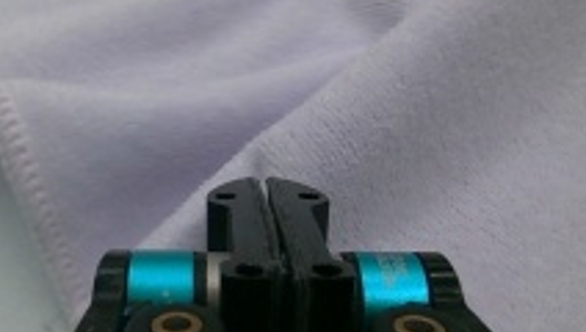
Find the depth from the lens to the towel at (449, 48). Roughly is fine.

147 mm, roughly.

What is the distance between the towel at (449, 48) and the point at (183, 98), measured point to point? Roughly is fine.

Somewhere around 63 mm.

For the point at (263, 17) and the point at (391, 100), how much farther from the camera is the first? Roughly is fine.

About 41 mm further away.

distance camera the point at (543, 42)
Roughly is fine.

It's about 162 mm away.

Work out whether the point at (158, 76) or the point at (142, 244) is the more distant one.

The point at (158, 76) is further.

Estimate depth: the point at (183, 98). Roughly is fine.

142 mm or so.

